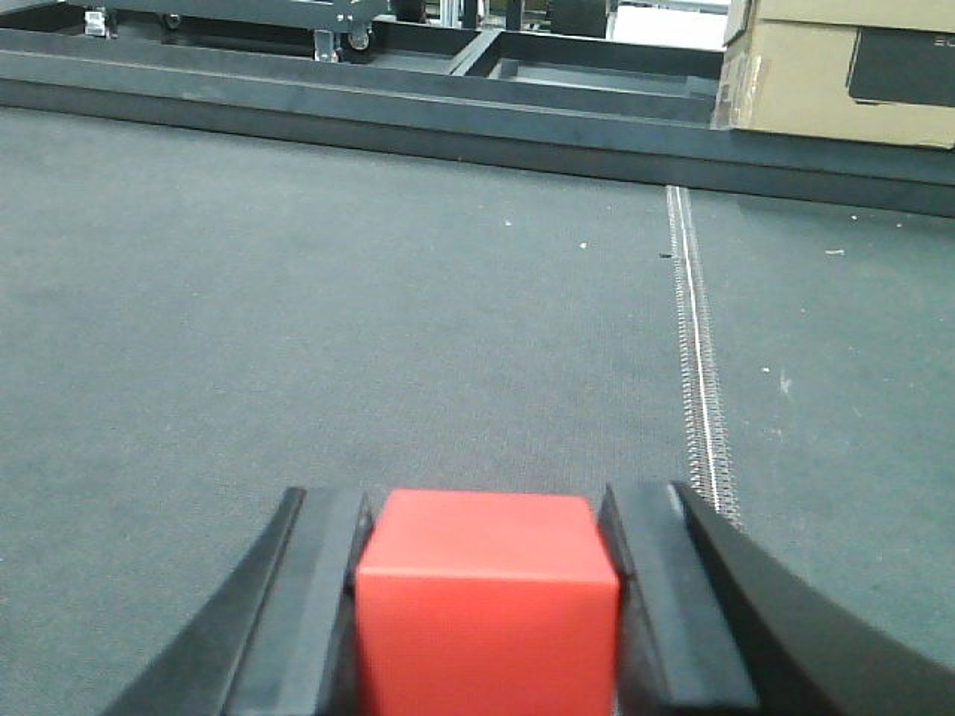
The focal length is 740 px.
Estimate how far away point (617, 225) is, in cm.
82.6
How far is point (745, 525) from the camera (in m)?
0.463
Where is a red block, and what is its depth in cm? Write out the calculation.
Position in the image: (488, 592)
Edges: (357, 603), (617, 603)
Apparent span = 617 - 357 = 260 px
Physical span ≈ 3.1 cm
Distance = focal length * physical span / apparent span = 740 * 3.1 / 260 = 8.8 cm
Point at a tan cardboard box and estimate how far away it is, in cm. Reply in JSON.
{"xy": [791, 67], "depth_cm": 82.8}
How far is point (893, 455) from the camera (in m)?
0.525
